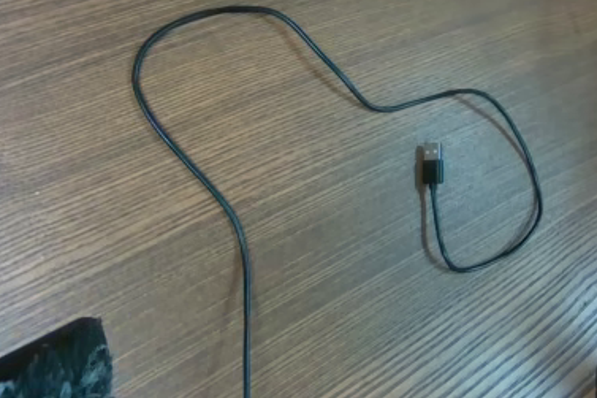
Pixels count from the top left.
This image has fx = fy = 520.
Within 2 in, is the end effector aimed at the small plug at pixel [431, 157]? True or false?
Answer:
false
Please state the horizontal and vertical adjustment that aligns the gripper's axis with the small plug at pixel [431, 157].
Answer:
right: 2.0 in, down: 3.2 in
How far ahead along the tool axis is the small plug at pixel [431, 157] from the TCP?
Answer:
around 10.3 in
